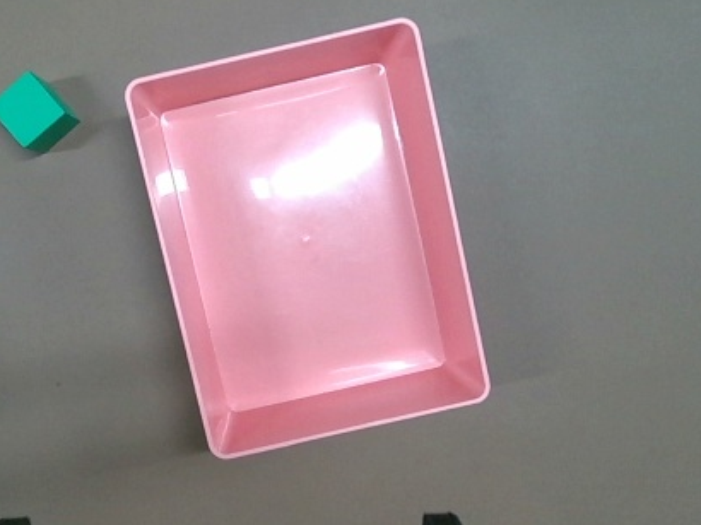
[request] Measured side to side, is the pink tray larger than 190 mm? True or false?
[reply] true
[request] So how far away from us is the pink tray in this picture? Roughly is fine.
[reply] ~547 mm
